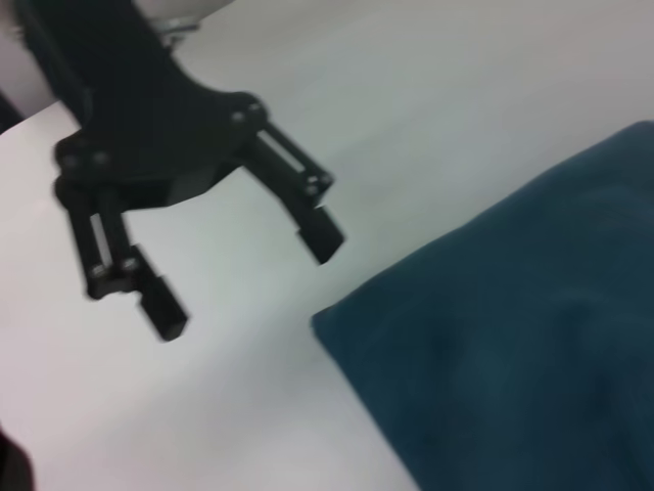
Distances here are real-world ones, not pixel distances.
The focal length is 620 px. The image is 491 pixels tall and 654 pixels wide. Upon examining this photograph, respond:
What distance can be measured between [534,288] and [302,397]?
142 millimetres

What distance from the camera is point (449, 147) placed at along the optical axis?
0.436m

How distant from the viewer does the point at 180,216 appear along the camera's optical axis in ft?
1.600

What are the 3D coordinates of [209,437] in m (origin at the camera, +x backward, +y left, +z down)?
(-0.352, 0.070, 0.107)

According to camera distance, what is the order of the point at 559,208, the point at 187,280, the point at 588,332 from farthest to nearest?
the point at 187,280, the point at 559,208, the point at 588,332

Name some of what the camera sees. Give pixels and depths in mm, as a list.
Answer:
- table (429, 92): 483 mm
- shirt (510, 339): 330 mm

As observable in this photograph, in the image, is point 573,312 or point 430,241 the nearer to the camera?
point 573,312

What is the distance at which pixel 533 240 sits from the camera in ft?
1.189

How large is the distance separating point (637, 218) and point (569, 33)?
190 millimetres

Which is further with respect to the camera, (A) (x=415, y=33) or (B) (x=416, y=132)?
(A) (x=415, y=33)

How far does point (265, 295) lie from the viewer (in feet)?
1.332

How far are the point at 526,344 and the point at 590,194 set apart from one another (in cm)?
10.6

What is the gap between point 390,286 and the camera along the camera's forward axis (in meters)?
0.378

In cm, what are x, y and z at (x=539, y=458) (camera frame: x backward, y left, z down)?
(-29.0, -9.6, 9.8)

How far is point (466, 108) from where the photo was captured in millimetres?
456

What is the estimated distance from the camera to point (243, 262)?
0.432 m

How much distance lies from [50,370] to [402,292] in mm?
251

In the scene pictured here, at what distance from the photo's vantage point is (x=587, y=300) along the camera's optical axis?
0.329 metres
